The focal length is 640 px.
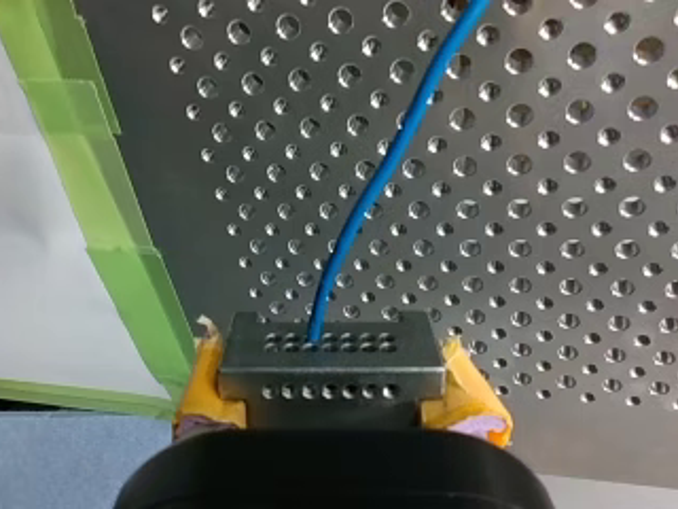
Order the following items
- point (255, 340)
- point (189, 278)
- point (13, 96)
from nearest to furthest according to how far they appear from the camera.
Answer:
point (255, 340)
point (13, 96)
point (189, 278)

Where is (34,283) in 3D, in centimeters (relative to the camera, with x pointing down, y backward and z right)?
(1.7, -37.8, -18.2)

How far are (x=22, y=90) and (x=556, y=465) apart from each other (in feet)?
1.11

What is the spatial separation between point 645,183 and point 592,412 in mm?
136

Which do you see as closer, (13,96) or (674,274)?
(674,274)

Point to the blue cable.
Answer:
[371,194]

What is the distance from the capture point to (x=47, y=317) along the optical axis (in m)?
0.40

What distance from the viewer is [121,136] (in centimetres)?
29.1

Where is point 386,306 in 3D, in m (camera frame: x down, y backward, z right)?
(0.026, -0.319, 0.024)

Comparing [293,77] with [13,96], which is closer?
[293,77]

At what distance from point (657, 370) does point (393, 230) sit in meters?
0.14

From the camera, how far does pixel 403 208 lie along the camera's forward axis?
0.28 m

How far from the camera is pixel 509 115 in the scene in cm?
24.1

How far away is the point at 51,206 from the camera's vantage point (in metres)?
0.33

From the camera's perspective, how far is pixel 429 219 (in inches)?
10.95

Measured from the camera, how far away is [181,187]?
11.85 inches

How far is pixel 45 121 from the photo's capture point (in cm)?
29.6

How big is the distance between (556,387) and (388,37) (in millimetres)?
193
